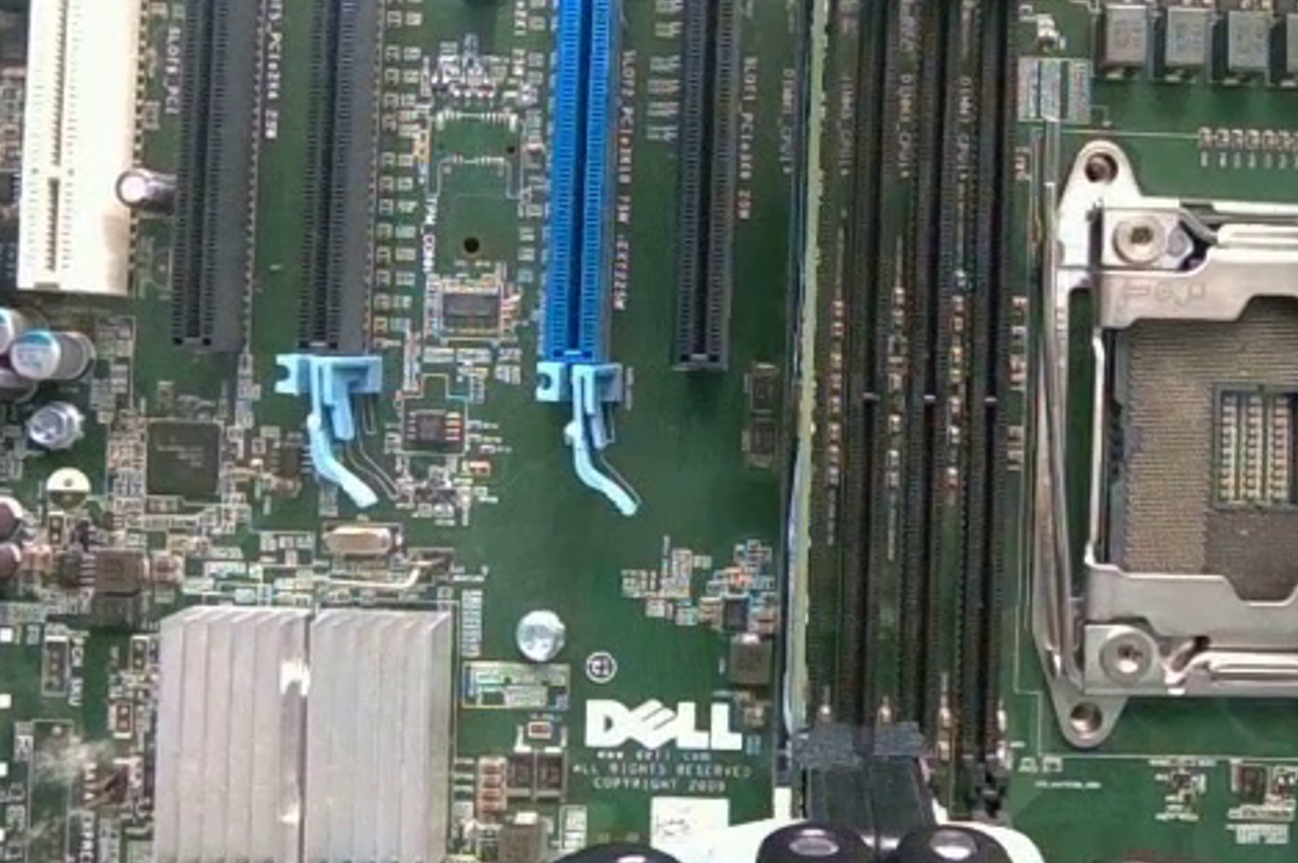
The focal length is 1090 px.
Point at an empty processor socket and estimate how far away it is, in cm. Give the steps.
Location: (1268, 410)
Edges: (1256, 302), (1256, 598)
Size in pixels = 598 − 302 = 296 px
Real size ≈ 5.1 cm
Depth = focal length × real size ÷ size in pixels = 1090 × 5.1 ÷ 296 = 18.8 cm
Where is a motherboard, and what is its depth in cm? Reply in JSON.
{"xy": [477, 507], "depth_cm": 18.7}
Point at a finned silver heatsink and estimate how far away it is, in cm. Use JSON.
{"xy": [303, 737], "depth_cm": 17.7}
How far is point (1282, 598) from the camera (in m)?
0.187
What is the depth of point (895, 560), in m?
0.185
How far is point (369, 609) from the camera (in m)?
0.185
